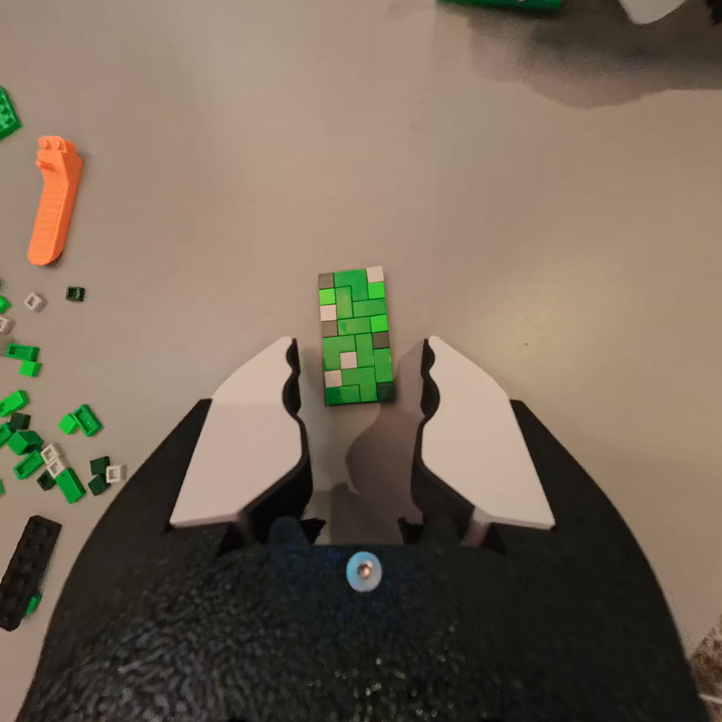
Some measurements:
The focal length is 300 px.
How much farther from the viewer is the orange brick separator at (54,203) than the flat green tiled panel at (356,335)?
about 1.1 inches
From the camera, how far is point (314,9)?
about 6.9 inches
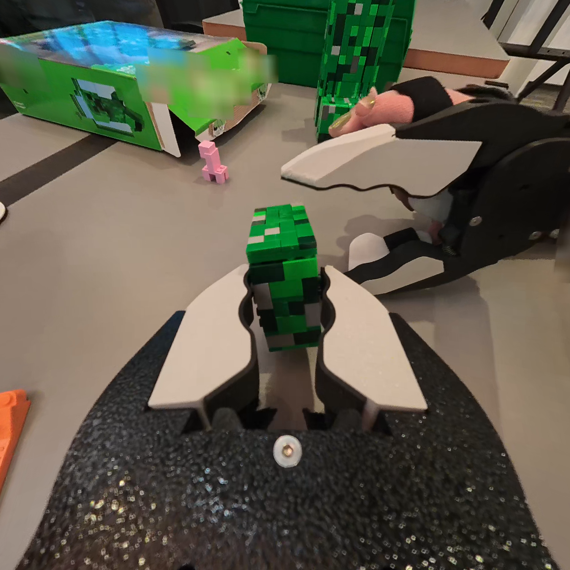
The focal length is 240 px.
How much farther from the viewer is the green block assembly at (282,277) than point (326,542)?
about 3.0 inches
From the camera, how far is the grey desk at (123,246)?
about 8.5 inches
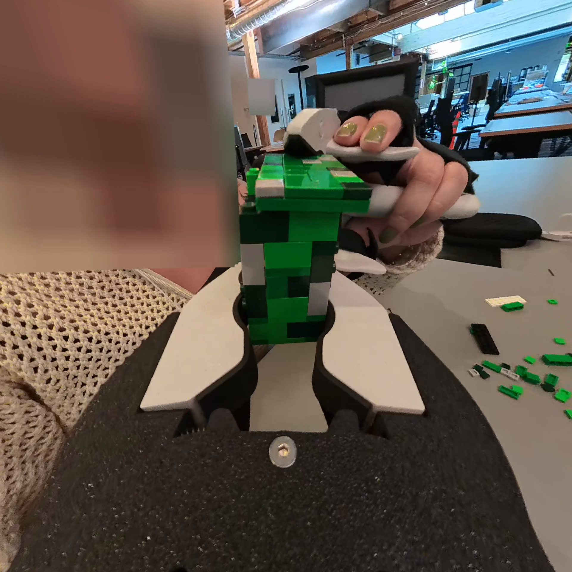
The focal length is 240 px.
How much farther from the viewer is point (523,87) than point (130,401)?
about 166.8 inches
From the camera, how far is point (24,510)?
about 7.5 inches
